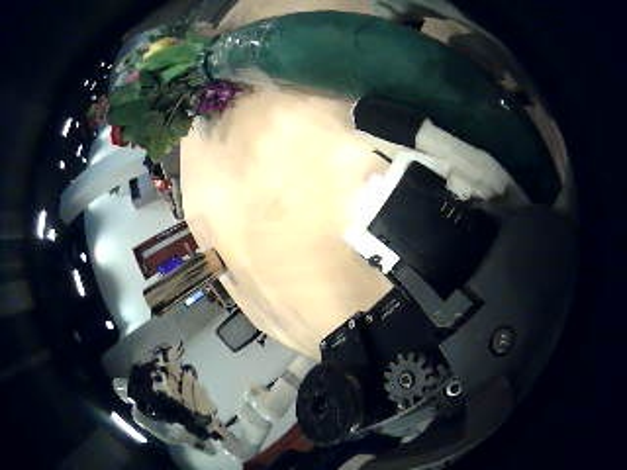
Prompt: Looking at this photo, what's the depth of the spot at (236, 190)?
Response: I'd say 20.0 centimeters.

Prompt: I'd like the distance from the camera to the spot at (240, 290).
Response: I'd say 47.0 centimeters.

Prompt: The spot at (255, 316) and the spot at (330, 102): which is further from the camera?
Response: The spot at (255, 316), it's more distant.

Prompt: How far away from the viewer does the spot at (265, 155) sit?
Response: It's about 13.8 centimeters away.

